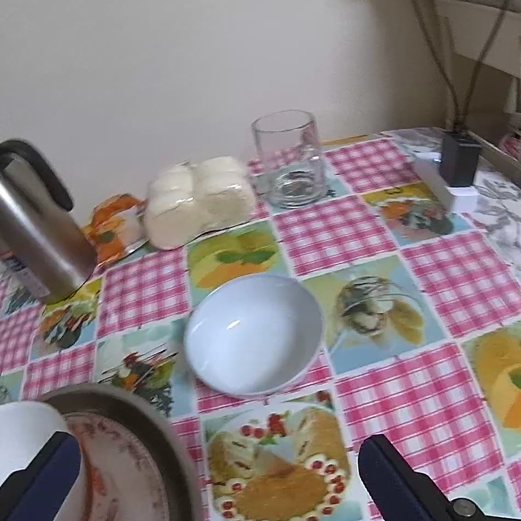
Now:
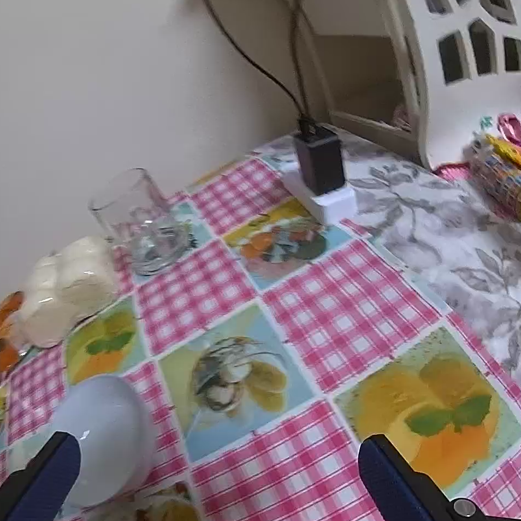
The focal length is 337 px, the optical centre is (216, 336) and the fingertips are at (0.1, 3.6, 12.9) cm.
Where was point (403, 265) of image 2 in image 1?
[510, 261]
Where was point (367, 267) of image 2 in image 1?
[484, 254]
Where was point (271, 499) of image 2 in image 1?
[408, 416]
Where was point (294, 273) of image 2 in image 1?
[427, 241]
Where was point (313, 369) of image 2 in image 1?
[444, 317]
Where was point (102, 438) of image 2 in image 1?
[249, 333]
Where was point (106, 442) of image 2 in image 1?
[252, 337]
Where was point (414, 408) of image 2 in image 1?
[515, 366]
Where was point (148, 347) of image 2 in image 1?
[292, 267]
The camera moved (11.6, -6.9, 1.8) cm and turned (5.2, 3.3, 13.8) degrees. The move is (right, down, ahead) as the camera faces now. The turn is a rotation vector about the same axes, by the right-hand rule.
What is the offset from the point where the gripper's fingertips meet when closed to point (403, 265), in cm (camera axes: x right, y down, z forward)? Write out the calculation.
Match in image 1: (510, 261)
Lens distortion: too large to triangulate
Estimated depth ~ 27.6 cm
Right of the camera ~ 17.6 cm
Down from the camera ~ -6.7 cm
Offset = (right, down, depth) - fingertips = (17.6, -6.7, 27.6) - (0.1, 3.6, 12.9) = (17.5, -10.3, 14.7) cm
Between the fingers? no
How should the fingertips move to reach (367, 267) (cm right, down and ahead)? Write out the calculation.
Match in image 1: (484, 254)
Lens distortion: too large to triangulate
Estimated depth ~ 29.2 cm
Right of the camera ~ 14.4 cm
Down from the camera ~ -6.6 cm
Offset = (right, down, depth) - fingertips = (14.4, -6.6, 29.2) - (0.1, 3.6, 12.9) = (14.3, -10.2, 16.3) cm
Between the fingers? no
